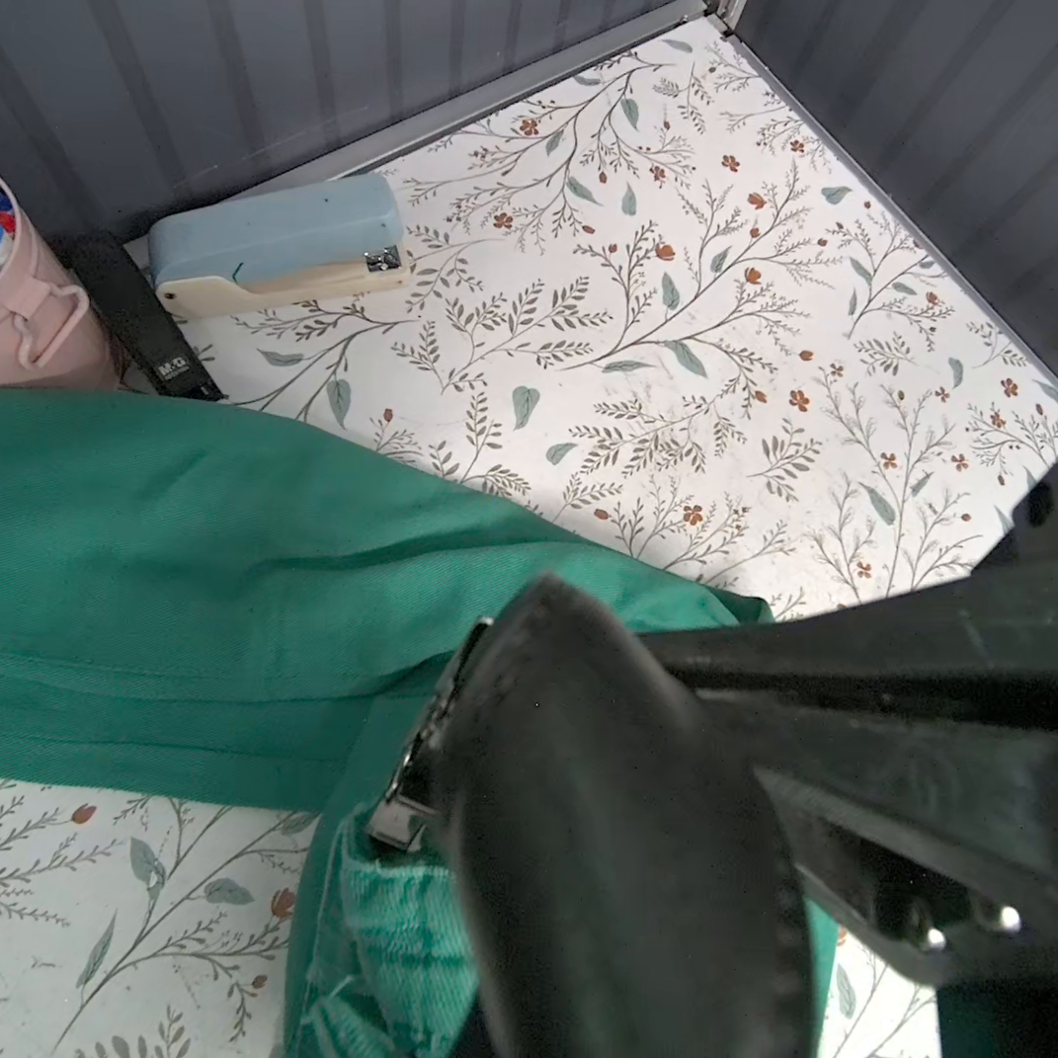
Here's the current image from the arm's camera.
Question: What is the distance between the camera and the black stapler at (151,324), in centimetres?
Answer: 37.3 cm.

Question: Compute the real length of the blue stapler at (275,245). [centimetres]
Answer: 14.5 cm.

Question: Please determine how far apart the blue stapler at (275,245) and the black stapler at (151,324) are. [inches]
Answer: 3.1 in.

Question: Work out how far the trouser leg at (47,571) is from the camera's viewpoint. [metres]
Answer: 0.341 m.

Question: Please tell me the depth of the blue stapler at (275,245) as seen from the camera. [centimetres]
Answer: 39.5 cm.

